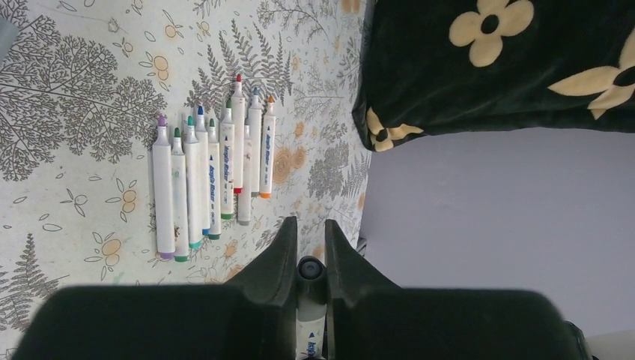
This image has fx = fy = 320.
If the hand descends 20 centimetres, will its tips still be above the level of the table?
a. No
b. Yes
a

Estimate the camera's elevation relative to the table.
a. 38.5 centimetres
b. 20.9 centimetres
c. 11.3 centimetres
b

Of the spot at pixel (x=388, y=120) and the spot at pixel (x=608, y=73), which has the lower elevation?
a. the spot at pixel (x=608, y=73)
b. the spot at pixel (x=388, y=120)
b

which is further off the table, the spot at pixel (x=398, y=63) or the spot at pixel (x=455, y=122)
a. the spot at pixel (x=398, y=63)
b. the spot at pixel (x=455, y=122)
b

